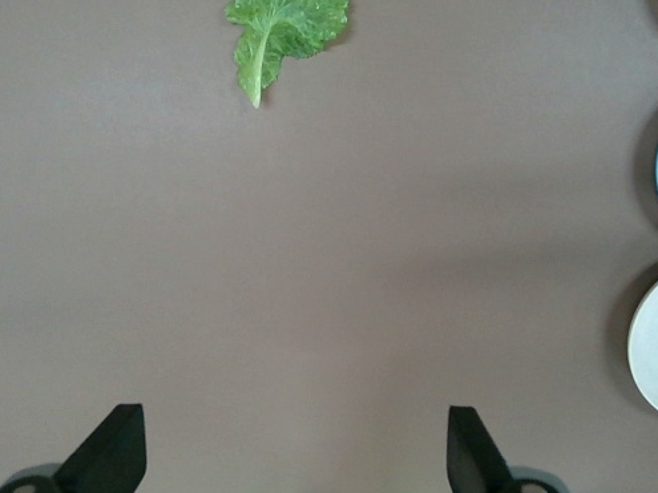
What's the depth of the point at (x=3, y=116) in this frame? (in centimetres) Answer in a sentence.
Looking through the camera, the point at (x=3, y=116) is about 60.2 centimetres away.
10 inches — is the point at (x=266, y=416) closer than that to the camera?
no
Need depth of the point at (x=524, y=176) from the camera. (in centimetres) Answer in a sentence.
From the viewpoint of this photo, the point at (x=524, y=176) is 59.3 centimetres away.
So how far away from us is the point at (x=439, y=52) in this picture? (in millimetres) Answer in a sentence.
The point at (x=439, y=52) sits 567 millimetres from the camera.
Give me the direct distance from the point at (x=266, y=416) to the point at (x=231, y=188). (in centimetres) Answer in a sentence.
A string stretched from the point at (x=266, y=416) to the point at (x=231, y=188) would measure 30.0 centimetres.
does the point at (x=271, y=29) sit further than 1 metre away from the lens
no
